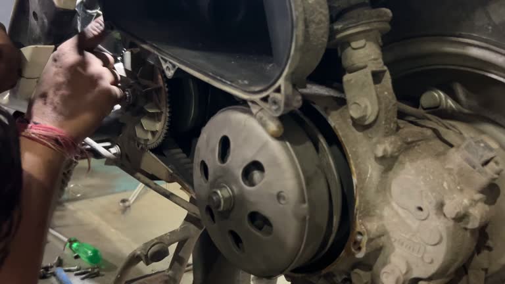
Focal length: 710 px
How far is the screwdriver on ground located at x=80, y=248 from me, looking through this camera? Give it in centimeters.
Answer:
176.0 centimeters
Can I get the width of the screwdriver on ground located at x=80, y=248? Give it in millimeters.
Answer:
34 millimeters
